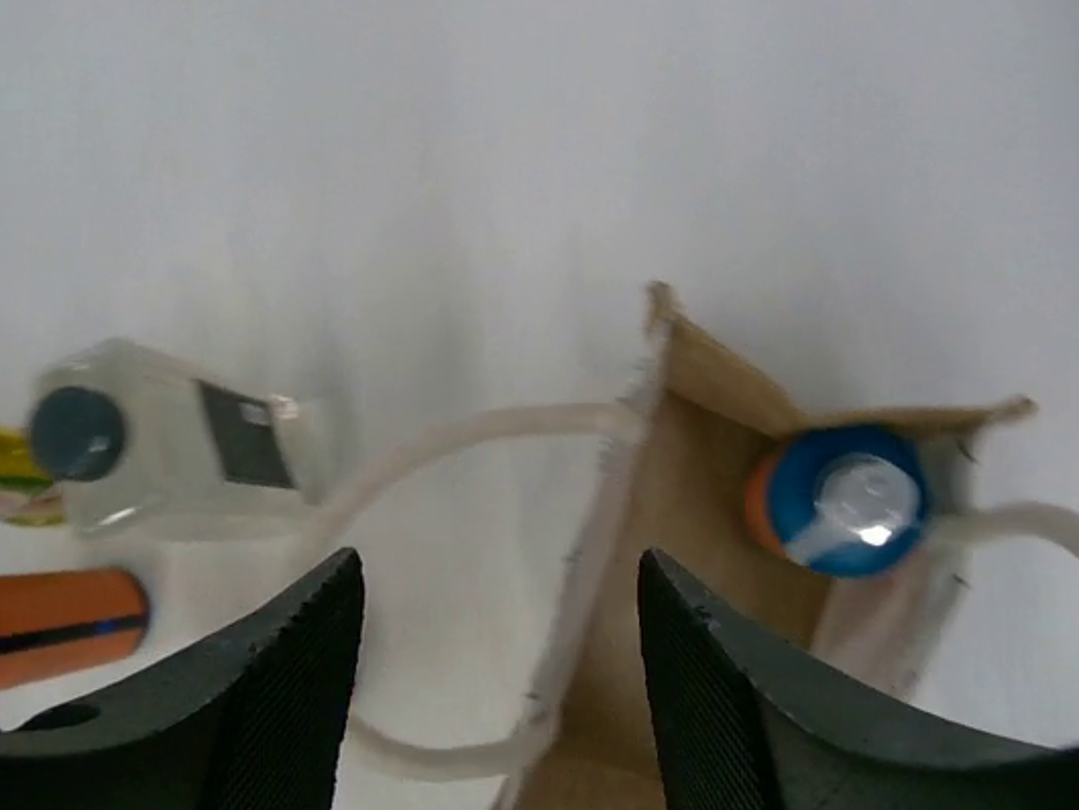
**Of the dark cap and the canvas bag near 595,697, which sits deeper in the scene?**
canvas bag

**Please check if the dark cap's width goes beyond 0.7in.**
yes

